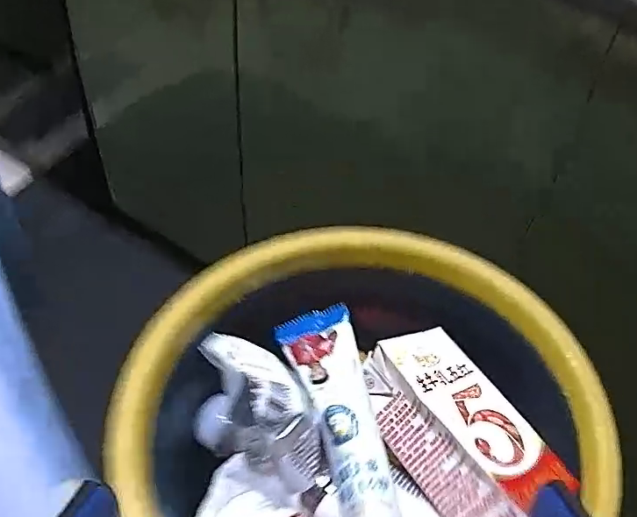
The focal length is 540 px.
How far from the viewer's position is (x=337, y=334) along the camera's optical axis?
268 millimetres

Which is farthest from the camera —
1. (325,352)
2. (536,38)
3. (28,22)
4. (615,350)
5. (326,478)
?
(28,22)

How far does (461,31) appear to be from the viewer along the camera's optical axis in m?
0.469

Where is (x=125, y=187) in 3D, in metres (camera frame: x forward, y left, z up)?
(1.095, 0.409, 0.159)

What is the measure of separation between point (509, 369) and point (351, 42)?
0.402 metres

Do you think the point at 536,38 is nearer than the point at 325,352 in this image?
No

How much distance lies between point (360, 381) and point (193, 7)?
58.3cm

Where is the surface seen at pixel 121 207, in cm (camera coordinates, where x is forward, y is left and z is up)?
(116.7, 44.4, 12.6)

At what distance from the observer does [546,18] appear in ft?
1.342

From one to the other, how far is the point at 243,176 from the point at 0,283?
620 millimetres

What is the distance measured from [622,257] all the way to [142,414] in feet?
1.605

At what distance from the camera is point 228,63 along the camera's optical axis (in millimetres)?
677

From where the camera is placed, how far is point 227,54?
26.18 inches

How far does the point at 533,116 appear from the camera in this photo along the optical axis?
479 millimetres

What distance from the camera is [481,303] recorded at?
296 millimetres

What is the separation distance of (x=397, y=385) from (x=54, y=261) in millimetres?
1117

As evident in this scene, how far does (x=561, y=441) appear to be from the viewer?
0.796ft

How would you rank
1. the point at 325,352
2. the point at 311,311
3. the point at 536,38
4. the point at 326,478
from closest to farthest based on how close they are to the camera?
the point at 326,478 → the point at 325,352 → the point at 311,311 → the point at 536,38

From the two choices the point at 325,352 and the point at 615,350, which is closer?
the point at 325,352

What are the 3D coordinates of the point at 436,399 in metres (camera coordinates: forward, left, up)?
(0.228, -0.052, -0.061)

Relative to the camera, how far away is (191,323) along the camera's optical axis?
0.847 feet

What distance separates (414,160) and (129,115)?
54.8 centimetres

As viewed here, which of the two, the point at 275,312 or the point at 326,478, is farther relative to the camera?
the point at 275,312
